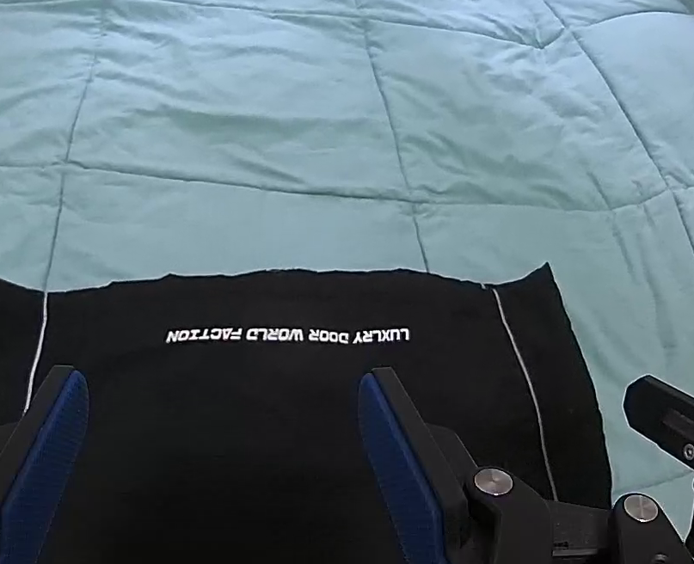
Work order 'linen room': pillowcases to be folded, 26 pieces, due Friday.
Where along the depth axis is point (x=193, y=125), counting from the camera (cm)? 56.7
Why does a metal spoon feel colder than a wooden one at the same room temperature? Metal conducts heat away from your hand faster than wood does.
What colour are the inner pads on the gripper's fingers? Dark blue
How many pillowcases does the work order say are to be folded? The work order says 26 pieces are to be folded.
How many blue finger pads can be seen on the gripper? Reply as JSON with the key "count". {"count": 2}
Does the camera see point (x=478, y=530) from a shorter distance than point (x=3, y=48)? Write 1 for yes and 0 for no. 1
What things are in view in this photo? A quilted bed cover, a piece of dark fabric with printed words, and parts of a gripper are in view.
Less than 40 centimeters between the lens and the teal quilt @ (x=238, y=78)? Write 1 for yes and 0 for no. 0
